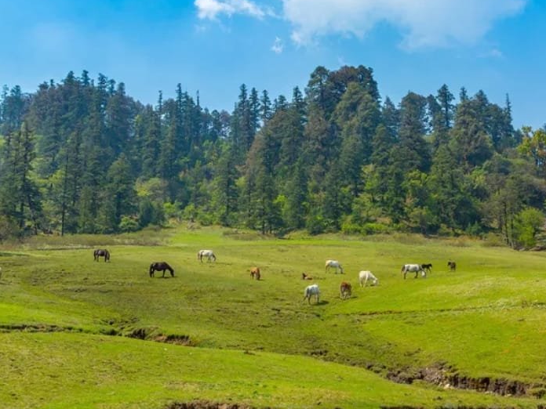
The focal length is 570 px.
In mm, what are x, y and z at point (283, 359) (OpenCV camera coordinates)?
(690, 9015, 33658)

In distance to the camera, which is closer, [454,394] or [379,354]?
[454,394]

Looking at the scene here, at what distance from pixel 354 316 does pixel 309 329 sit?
5.05m

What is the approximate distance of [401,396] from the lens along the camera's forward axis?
2577 cm

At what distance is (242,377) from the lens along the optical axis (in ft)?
92.6

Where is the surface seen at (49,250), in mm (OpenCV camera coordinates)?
(-30537, 6224, 81328)

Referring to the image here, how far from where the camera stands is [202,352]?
33643mm

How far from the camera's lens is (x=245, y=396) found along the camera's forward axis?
77.3ft

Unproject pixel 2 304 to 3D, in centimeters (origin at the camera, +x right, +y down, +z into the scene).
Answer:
(-1955, 724, 4361)

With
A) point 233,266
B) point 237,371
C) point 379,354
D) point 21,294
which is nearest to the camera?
point 237,371

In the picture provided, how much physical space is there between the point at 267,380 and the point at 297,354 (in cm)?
969

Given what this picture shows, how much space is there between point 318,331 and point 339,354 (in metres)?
5.51

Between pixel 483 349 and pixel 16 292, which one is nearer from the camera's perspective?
pixel 483 349

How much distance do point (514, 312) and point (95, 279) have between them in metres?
38.8

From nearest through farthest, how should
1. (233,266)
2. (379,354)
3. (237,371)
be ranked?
(237,371)
(379,354)
(233,266)

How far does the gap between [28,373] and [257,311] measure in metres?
23.4

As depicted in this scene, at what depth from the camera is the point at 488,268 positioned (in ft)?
219

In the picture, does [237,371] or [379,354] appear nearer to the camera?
[237,371]

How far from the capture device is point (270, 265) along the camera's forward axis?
234ft

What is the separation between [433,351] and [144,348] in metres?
17.5

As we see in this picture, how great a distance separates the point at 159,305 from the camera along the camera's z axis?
1891 inches

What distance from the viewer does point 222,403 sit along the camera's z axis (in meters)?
22.6

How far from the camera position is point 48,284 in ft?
182
